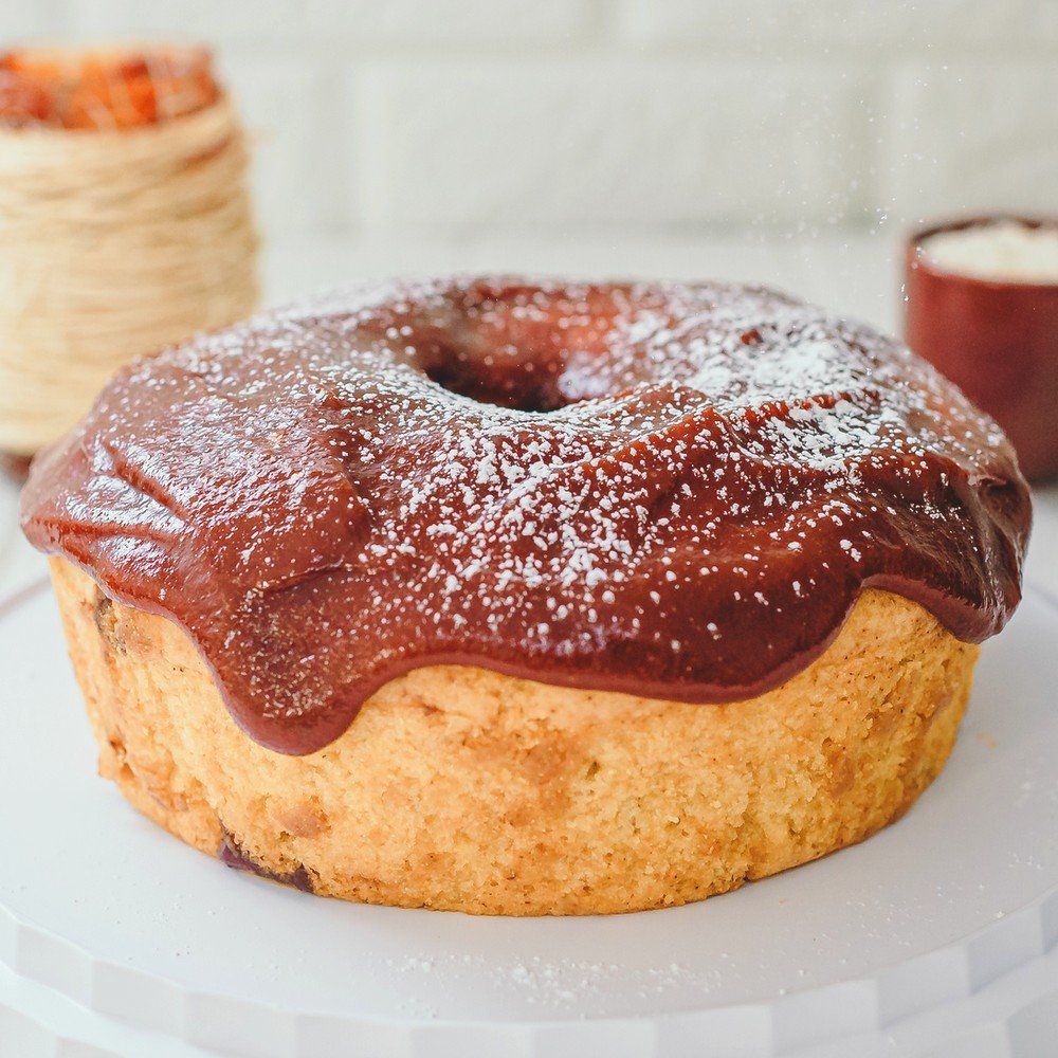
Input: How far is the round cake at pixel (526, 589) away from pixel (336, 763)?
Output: About 5.7 cm.
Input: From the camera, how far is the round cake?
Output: About 44.8 cm.
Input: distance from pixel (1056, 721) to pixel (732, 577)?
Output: About 11.7 cm.
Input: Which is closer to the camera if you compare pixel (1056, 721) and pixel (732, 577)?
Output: Pixel (732, 577).
